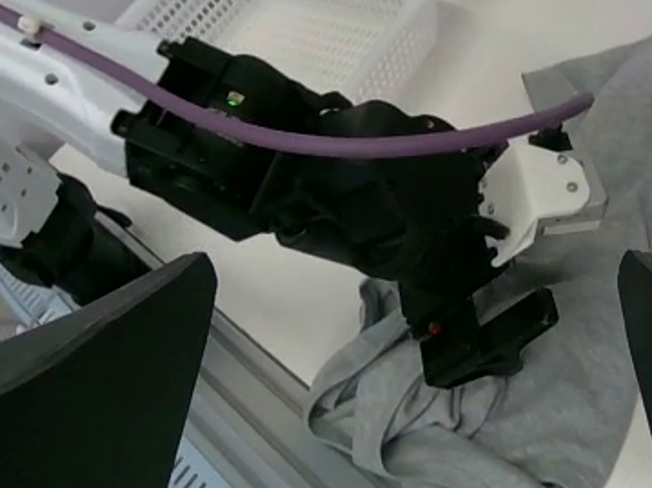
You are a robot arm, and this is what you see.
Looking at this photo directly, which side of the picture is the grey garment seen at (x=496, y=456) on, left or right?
Right.
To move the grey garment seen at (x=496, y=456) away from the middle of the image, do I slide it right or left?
Right.
